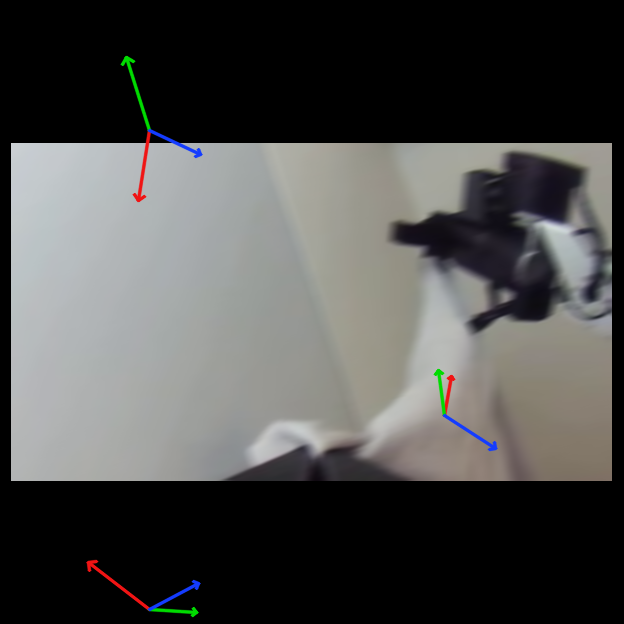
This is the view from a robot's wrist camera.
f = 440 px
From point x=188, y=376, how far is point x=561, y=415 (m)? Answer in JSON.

{"value_m": 1.67}

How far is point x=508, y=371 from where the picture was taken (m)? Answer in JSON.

{"value_m": 1.83}

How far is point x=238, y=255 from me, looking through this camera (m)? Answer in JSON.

{"value_m": 0.95}

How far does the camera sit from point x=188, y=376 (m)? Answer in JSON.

{"value_m": 0.77}

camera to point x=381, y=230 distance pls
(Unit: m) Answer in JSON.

{"value_m": 1.57}

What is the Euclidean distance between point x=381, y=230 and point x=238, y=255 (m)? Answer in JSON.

{"value_m": 0.77}

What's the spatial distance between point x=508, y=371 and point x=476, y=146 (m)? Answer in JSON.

{"value_m": 1.00}

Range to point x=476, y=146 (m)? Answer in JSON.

{"value_m": 1.70}

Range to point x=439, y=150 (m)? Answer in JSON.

{"value_m": 1.80}

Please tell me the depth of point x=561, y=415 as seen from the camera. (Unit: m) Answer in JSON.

{"value_m": 1.72}

